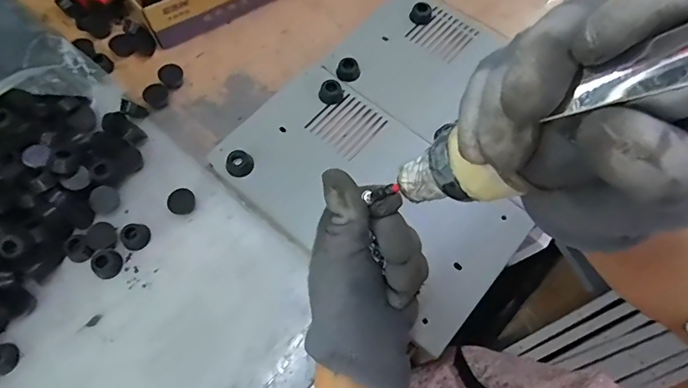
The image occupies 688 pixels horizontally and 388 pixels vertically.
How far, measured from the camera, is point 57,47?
433mm

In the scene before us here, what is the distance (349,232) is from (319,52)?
0.923 ft

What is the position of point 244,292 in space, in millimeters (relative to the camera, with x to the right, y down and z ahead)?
(-88, 86, 392)

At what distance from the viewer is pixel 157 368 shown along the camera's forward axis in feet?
1.209

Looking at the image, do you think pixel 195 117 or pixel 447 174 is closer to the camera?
pixel 447 174

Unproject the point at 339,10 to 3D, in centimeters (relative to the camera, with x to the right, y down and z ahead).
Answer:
(-0.6, -21.1, 51.5)

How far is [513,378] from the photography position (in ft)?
1.414

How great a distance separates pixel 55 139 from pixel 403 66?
343 millimetres

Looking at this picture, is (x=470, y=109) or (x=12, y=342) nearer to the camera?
(x=470, y=109)

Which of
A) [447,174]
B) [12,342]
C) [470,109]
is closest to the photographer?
[470,109]

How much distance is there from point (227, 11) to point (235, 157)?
7.35 inches

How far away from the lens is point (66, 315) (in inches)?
15.06

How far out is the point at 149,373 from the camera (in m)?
0.367

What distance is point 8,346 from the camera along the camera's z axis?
0.367 m

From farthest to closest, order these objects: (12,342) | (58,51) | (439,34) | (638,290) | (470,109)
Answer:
(439,34) > (58,51) > (12,342) > (638,290) > (470,109)

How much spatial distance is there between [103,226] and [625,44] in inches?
16.29

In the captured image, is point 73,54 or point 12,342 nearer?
point 12,342

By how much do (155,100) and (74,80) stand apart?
0.075 meters

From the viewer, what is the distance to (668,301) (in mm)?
292

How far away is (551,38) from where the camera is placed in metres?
0.144

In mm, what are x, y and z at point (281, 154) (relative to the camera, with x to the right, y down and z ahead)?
(-60, -38, 426)

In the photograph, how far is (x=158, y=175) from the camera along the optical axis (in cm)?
43.2

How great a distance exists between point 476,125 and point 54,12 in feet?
1.726
